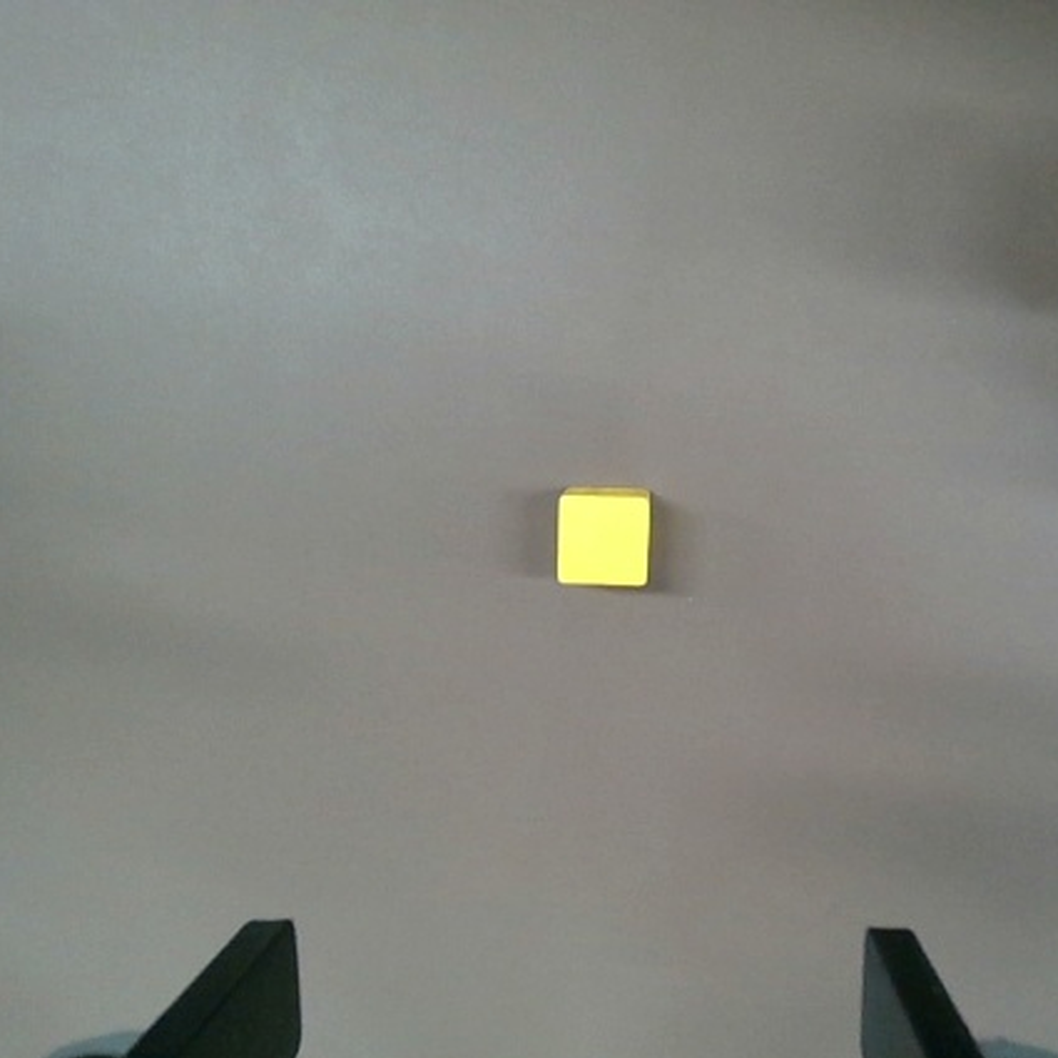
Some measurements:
- Tell me the width of the yellow block located at x=601, y=538 in the real world.
- about 0.053 meters
- I'd like the distance from the camera to the yellow block located at x=601, y=538.
- about 0.530 meters
